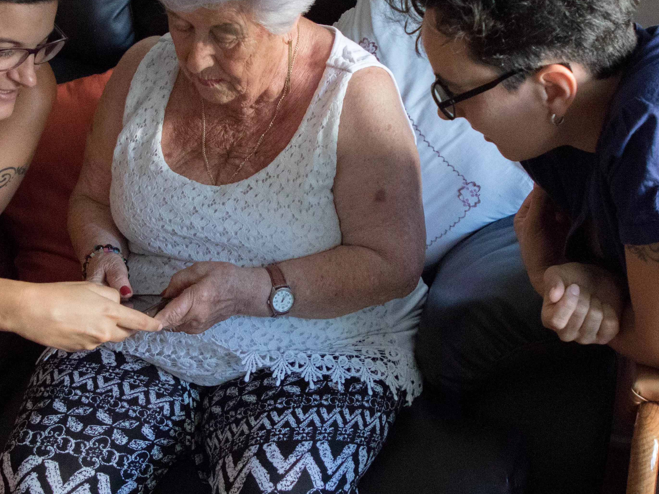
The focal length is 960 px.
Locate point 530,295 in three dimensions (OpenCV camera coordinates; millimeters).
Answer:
(284, 68, 1397)

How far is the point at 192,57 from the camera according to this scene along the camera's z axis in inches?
54.6

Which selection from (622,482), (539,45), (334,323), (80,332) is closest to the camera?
(539,45)

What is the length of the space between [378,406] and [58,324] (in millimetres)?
487

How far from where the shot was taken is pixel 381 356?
151 cm

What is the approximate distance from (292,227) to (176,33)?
1.11 feet

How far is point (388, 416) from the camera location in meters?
1.45

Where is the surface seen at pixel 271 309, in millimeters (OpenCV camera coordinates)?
(-88, 93, 1433)

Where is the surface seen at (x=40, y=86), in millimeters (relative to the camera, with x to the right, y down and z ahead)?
(-503, -281, 1625)

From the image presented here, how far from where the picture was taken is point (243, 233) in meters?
1.47

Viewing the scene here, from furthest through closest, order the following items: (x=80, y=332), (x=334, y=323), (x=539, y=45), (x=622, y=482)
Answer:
(x=622, y=482) > (x=334, y=323) > (x=80, y=332) > (x=539, y=45)

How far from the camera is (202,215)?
147 cm

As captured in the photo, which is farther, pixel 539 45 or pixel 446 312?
pixel 446 312

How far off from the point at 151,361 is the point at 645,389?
2.38ft

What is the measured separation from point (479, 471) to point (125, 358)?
56 centimetres

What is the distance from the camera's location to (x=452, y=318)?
145cm

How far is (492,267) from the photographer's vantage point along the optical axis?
1.51 meters

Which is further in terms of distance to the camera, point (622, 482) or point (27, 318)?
point (622, 482)

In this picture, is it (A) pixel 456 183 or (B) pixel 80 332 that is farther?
(A) pixel 456 183

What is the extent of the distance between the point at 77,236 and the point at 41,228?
0.29 m

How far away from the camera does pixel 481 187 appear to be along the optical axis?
1.74 metres

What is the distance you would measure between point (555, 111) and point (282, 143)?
46 centimetres

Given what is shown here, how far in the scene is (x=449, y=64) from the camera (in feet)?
3.73
